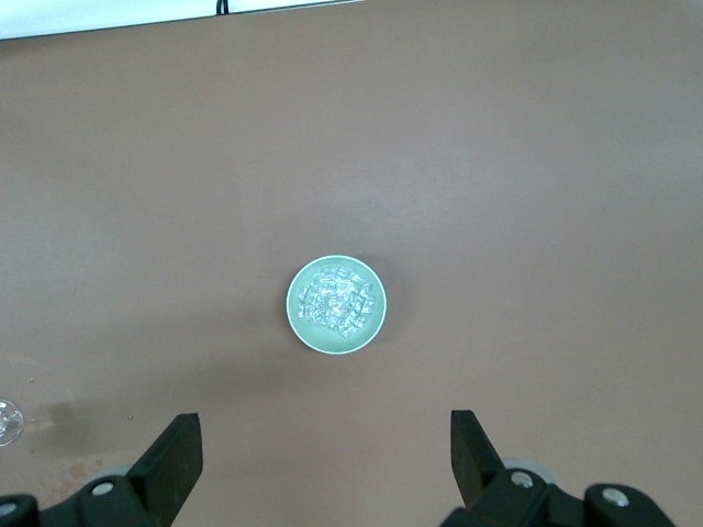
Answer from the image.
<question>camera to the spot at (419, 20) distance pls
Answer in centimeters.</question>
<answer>60.8 centimeters.</answer>
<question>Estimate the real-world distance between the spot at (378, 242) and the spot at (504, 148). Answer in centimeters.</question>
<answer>23.0 centimeters.</answer>
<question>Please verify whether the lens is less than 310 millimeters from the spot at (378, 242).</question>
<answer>No.</answer>
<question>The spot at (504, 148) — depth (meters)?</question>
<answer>0.621 meters.</answer>
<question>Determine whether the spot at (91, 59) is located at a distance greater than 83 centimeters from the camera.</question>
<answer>No.</answer>
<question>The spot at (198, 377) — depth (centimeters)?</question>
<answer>62.5 centimeters.</answer>
